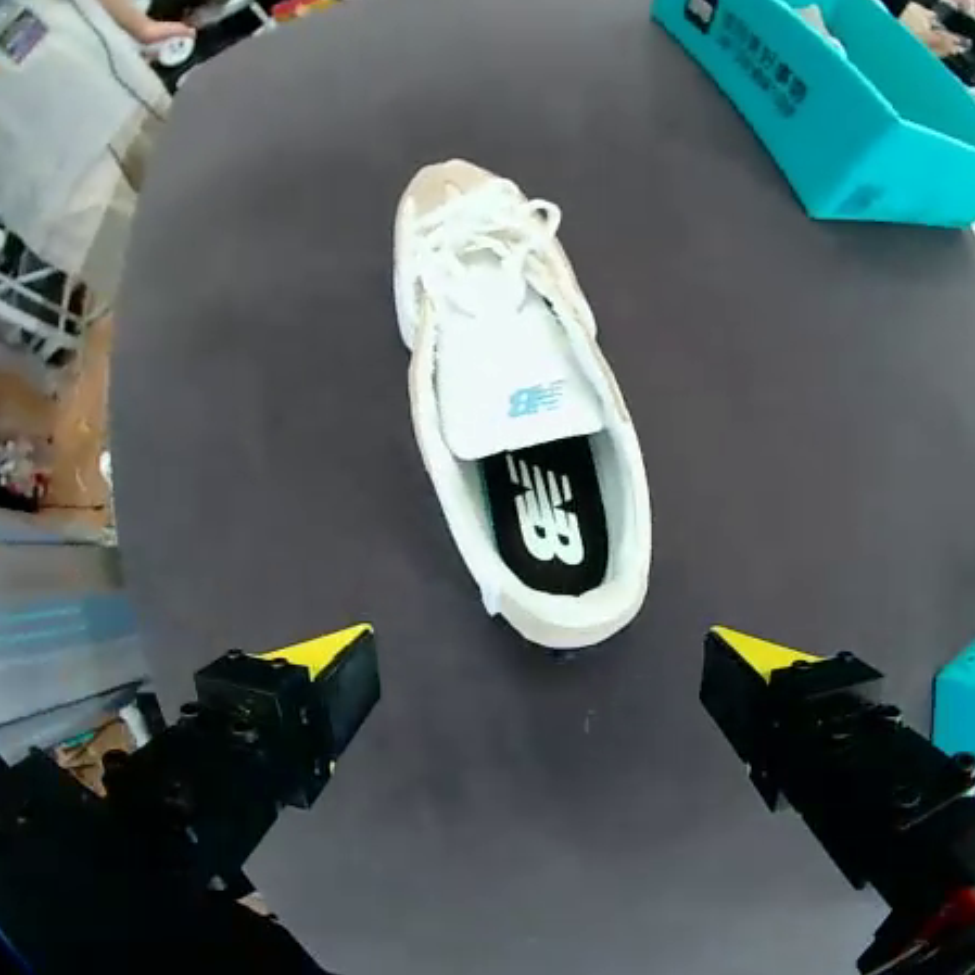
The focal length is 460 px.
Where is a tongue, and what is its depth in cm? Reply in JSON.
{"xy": [513, 389], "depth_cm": 17.9}
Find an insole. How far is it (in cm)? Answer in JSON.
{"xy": [541, 487], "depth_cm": 23.1}
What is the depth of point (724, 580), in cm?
26.7
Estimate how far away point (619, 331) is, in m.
0.284
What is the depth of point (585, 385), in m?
0.178
